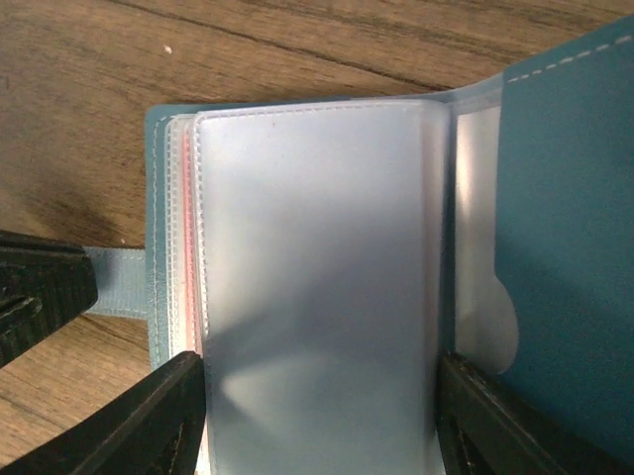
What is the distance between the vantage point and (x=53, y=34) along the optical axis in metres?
0.12

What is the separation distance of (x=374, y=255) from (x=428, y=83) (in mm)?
46

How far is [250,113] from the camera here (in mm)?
98

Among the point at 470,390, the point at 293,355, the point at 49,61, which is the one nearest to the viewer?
the point at 470,390

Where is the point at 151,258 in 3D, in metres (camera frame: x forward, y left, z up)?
(0.116, 0.049, -0.006)

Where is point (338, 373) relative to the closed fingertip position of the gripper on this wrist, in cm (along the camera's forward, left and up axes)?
(0.2, -0.4, 0.0)

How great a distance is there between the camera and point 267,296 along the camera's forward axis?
0.10 meters

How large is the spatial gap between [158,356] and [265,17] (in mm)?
103

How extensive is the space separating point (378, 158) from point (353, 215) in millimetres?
15

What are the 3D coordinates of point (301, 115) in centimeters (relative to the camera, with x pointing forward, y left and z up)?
(9.5, 0.3, 3.0)

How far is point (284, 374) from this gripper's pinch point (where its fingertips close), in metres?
0.01

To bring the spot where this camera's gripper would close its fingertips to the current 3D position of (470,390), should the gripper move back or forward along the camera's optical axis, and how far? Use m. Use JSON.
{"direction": "back", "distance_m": 0.019}

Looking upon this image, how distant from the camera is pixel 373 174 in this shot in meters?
0.09

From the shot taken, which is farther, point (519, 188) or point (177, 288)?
point (177, 288)

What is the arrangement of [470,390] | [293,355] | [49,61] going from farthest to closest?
1. [49,61]
2. [293,355]
3. [470,390]

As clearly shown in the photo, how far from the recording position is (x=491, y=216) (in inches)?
3.43

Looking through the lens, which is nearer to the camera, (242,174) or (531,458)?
(531,458)

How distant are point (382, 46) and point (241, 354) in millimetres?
88

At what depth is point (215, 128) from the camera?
0.10 meters

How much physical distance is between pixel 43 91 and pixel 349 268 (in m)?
0.11

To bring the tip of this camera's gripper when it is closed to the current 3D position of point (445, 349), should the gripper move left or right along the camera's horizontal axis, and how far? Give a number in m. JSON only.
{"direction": "right", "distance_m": 0.031}

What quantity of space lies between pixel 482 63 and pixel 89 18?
114 mm

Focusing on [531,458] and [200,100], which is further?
[200,100]

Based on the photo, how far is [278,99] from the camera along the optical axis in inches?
4.16

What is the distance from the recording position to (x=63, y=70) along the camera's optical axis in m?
0.12

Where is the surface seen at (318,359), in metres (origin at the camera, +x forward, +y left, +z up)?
(0.098, -0.001, -0.031)

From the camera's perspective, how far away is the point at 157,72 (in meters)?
0.11
